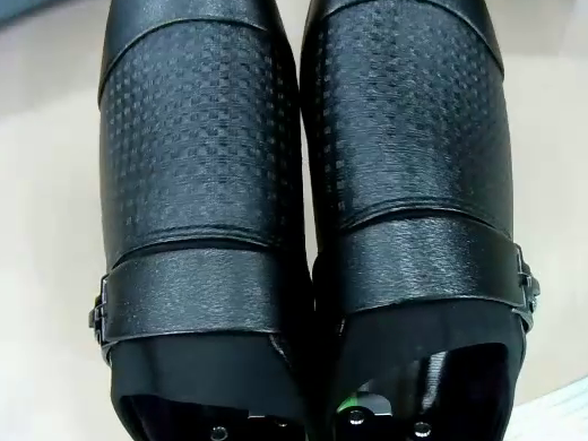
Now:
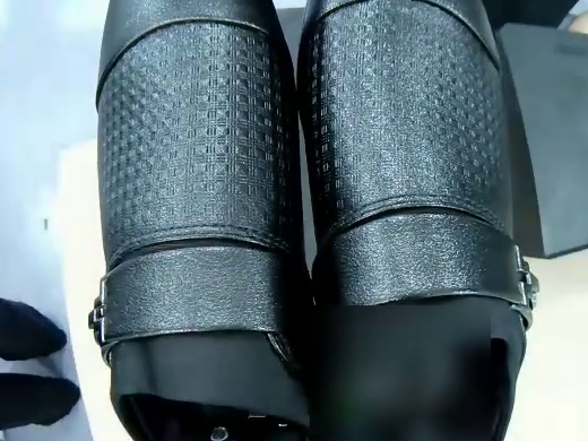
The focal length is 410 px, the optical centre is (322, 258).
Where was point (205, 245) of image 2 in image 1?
moved
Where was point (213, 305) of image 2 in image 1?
moved
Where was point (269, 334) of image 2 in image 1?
moved
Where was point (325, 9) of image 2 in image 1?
moved
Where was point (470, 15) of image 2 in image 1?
moved
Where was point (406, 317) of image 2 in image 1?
moved
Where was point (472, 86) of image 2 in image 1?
moved
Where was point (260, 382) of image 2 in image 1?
moved
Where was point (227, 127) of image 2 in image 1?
moved
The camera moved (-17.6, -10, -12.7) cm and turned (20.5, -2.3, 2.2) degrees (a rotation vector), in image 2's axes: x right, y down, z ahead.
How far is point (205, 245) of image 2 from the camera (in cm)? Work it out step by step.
Same point in image 1: it moved, so can't triangulate
Estimated depth ≈ 10.7 cm
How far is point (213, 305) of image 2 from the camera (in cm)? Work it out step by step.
Same point in image 1: it moved, so can't triangulate
Estimated depth ≈ 10.3 cm
